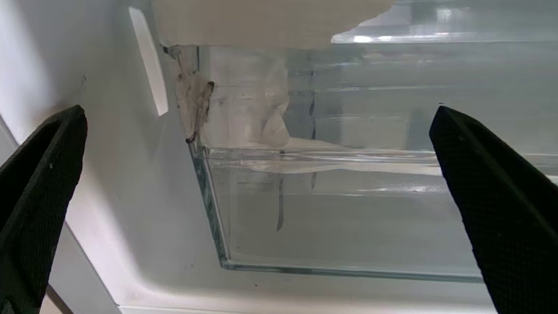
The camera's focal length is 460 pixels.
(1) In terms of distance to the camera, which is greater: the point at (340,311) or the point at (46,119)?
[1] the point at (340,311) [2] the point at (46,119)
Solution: [1]
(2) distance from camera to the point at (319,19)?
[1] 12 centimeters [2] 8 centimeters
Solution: [1]
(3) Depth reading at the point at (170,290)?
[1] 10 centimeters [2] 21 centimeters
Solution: [2]
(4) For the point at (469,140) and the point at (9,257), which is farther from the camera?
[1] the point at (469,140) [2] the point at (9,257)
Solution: [1]
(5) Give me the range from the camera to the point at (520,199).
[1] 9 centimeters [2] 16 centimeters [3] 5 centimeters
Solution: [1]
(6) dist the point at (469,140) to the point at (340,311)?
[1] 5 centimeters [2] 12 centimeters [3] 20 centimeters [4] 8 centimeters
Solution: [2]
